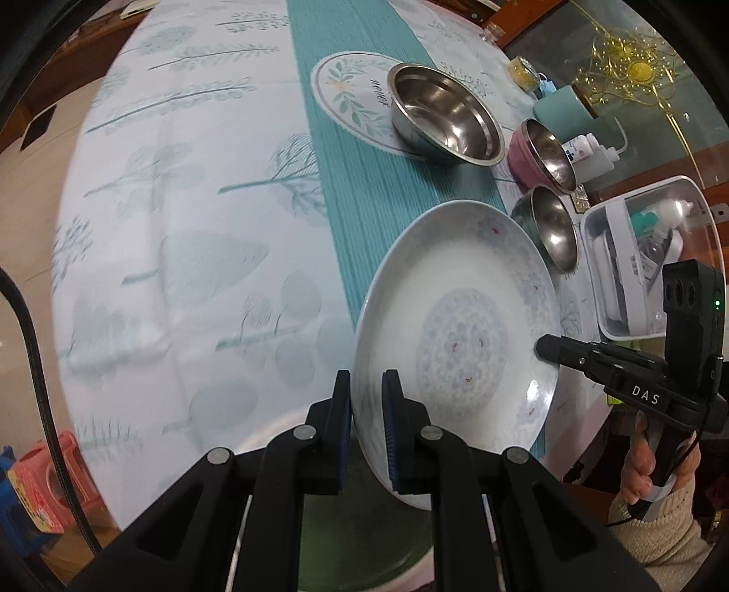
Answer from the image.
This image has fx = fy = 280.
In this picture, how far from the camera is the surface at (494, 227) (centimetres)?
16.2
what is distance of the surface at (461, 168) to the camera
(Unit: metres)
0.286
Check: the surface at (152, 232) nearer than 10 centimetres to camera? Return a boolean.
False
